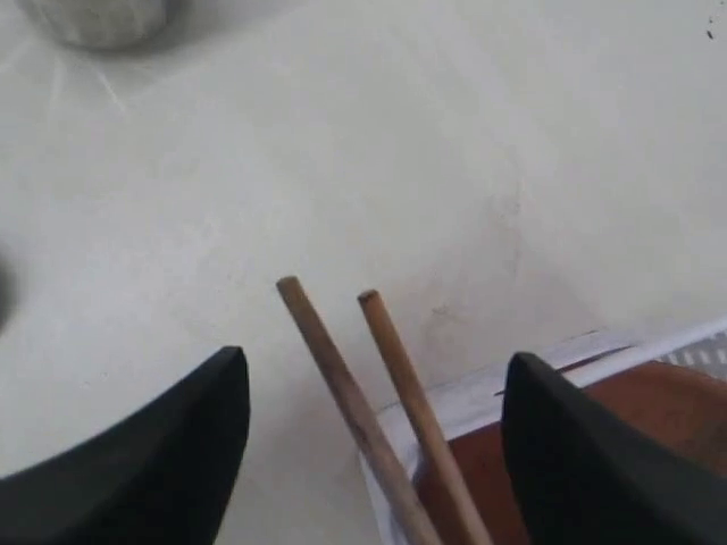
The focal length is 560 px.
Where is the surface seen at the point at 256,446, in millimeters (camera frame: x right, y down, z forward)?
(-40, 73, 210)

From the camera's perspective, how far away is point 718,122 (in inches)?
10.83

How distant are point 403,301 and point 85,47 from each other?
15.8 centimetres

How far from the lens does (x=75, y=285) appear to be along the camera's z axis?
0.676 ft

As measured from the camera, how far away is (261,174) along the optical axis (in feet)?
0.744

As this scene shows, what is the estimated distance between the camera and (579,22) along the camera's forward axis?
269 millimetres

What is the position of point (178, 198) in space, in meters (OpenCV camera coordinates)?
(-0.071, -0.020, 0.219)

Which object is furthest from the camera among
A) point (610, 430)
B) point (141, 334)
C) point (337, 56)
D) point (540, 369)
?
point (337, 56)

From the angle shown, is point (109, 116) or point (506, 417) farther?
point (109, 116)

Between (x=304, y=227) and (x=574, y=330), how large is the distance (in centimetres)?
12.4

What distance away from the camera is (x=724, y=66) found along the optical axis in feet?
0.922

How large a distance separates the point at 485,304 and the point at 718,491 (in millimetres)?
169

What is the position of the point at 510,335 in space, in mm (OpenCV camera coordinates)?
(63, 36, 237)

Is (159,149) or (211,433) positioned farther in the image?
(159,149)

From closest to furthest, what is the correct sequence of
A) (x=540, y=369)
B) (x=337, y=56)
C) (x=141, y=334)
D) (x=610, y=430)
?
1. (x=610, y=430)
2. (x=540, y=369)
3. (x=141, y=334)
4. (x=337, y=56)

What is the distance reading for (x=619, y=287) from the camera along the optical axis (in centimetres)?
25.1

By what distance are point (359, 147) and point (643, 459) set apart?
7.09 inches

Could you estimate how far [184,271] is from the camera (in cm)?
21.4

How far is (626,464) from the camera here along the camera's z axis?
75 mm

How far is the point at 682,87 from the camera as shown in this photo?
0.274 meters

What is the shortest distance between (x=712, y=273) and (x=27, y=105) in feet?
0.981

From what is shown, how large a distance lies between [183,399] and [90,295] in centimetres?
13.5
